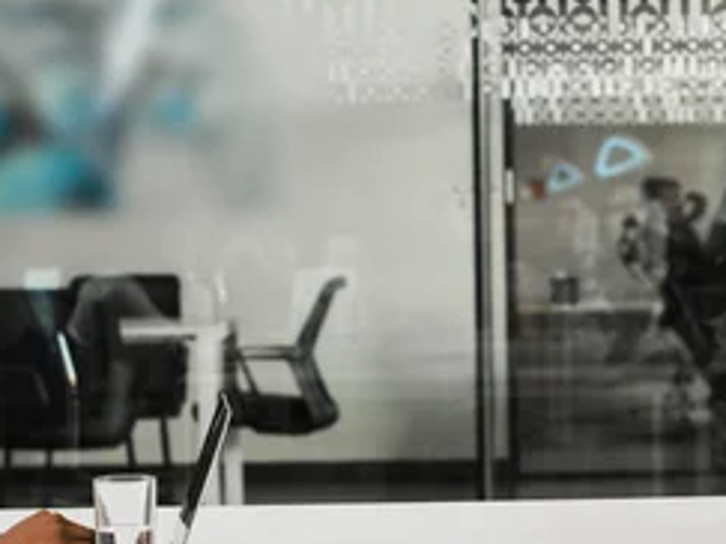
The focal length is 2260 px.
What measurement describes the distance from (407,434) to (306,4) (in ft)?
3.63

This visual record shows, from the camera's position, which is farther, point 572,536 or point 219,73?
point 219,73

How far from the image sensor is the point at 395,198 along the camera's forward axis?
5.64 metres

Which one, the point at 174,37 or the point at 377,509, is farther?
the point at 174,37

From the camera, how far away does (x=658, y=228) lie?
5.67m

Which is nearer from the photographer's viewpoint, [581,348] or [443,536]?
[443,536]

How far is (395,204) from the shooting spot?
5.64 meters

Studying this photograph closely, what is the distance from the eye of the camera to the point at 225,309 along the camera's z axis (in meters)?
5.70

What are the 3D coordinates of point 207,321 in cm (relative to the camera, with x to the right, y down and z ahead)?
(-39, 12, 571)

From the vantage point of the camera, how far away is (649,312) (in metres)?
5.71

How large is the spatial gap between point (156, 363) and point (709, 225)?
56.5 inches

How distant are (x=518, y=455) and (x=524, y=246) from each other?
54cm

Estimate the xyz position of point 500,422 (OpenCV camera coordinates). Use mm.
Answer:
(347, 381, 5713)

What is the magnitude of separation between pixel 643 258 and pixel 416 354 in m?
0.62

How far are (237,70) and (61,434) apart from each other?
1021 mm

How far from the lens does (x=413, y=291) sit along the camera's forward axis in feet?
18.6

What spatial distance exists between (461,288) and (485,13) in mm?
687

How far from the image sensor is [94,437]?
5740mm

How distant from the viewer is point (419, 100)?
561 cm

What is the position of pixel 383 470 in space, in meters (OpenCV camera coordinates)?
(0.05, 0.50, 5.72)

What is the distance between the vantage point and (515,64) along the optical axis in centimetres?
560
